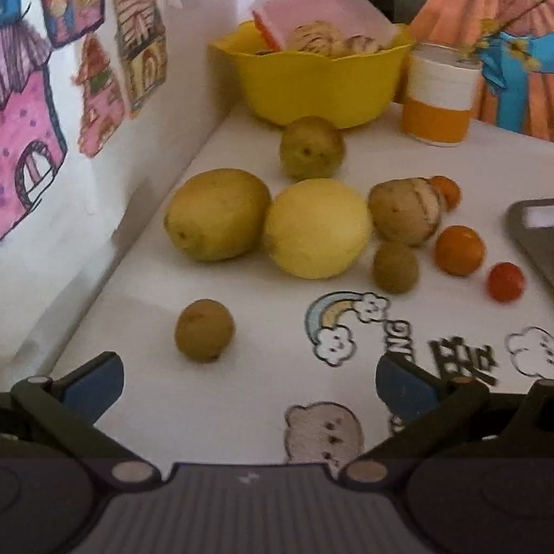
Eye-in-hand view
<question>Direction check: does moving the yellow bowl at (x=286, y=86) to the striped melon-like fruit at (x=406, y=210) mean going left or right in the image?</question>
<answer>right</answer>
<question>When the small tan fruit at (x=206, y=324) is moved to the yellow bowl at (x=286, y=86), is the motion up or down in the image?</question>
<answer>up</answer>
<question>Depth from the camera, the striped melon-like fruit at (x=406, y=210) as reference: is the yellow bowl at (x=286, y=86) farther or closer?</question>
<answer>farther</answer>
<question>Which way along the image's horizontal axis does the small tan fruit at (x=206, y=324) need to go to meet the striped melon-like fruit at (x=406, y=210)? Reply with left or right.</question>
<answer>right</answer>
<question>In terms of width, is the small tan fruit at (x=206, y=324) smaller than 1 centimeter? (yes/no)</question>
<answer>no</answer>
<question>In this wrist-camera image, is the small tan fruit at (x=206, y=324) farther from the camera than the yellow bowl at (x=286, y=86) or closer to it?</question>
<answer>closer</answer>
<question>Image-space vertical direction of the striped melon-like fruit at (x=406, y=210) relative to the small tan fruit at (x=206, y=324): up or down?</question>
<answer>up</answer>
